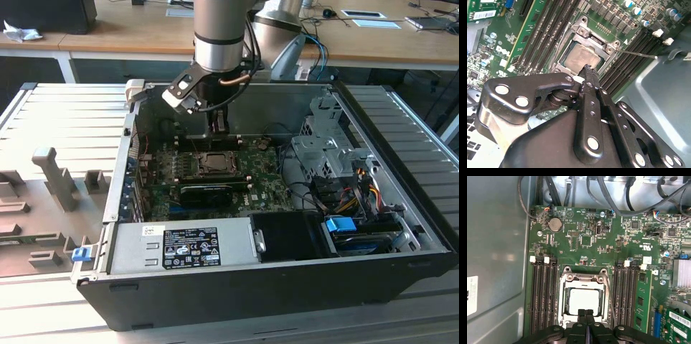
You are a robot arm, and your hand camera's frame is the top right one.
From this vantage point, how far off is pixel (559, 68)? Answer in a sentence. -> Measured from the camera, pixel (559, 68) is 20.7 cm away.
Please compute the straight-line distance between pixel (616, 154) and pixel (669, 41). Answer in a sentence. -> Pixel (616, 154) and pixel (669, 41) are 17.0 cm apart.
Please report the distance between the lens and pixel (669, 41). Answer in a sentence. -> Relative to the camera, pixel (669, 41) sits at a depth of 17.6 cm.
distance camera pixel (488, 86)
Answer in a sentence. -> The picture puts pixel (488, 86) at a depth of 6.6 cm.
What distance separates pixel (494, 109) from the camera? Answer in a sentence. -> The z-distance from the camera to pixel (494, 109) is 6.5 cm.
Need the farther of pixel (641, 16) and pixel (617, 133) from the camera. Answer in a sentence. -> Of the two, pixel (641, 16) and pixel (617, 133), the farther is pixel (641, 16).
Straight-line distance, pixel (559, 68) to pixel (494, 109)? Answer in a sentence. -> The Euclidean distance from pixel (559, 68) to pixel (494, 109) measures 14.6 cm.
